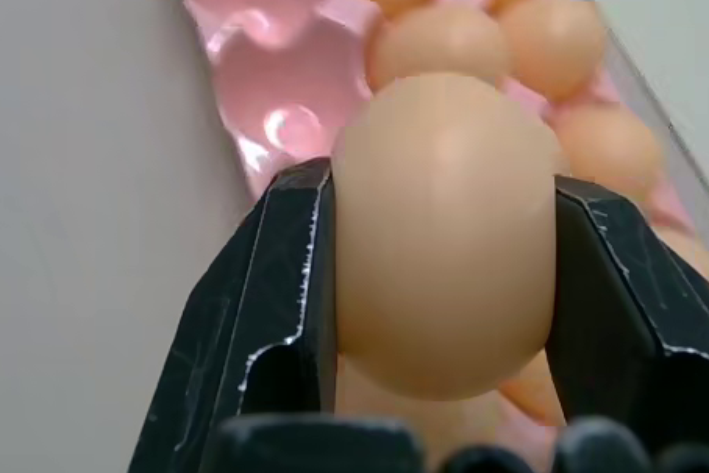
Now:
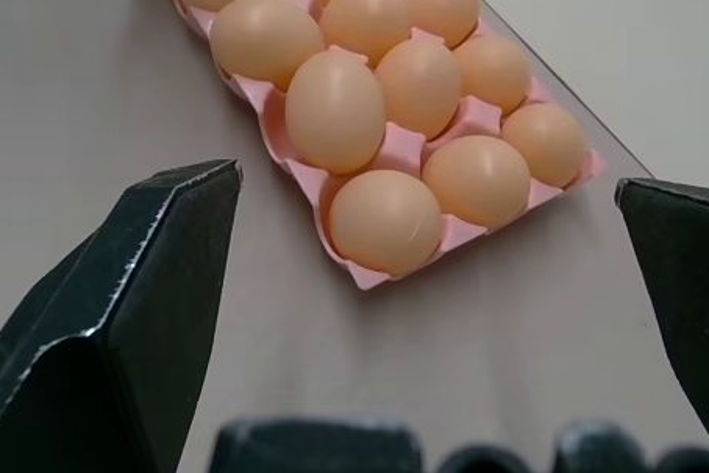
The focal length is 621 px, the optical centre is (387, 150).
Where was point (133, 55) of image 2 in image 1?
[118, 46]
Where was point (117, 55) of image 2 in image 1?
[96, 44]
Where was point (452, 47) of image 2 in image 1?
[554, 111]
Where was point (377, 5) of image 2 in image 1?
[463, 42]
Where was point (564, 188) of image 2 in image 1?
hidden
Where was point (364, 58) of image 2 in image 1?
hidden
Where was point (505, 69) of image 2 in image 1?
[629, 168]
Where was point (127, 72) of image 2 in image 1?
[104, 72]
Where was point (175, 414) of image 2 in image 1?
on the gripper
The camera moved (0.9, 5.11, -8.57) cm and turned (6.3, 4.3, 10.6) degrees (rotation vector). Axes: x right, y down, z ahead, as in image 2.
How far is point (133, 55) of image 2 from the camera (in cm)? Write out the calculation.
In image 1: (118, 46)
Lens distortion: small
Without the rotation = (118, 46) rotated by (-6.3, -4.3, -10.6) degrees = (54, 169)
Shift in y = 169 - 55 = 114 px
Pixels from centre = 169 - 150 = 19 px
Depth = (focal length * move down - pixels from centre * move ahead) / shift = (621 * 5.11 - 19 * (-8.57)) / 114 = (3173.31 - (-162.83)) / 114 = 3336.14 / 114 = 29.3 cm
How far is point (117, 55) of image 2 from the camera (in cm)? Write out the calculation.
In image 1: (96, 44)
Lens distortion: small
Without the rotation = (96, 44) rotated by (-6.3, -4.3, -10.6) degrees = (31, 171)
Shift in y = 171 - 55 = 116 px
Pixels from centre = 171 - 150 = 21 px
Depth = (focal length * move down - pixels from centre * move ahead) / shift = (621 * 5.11 - 21 * (-8.57)) / 116 = (3173.31 - (-179.97)) / 116 = 3353.28 / 116 = 28.9 cm
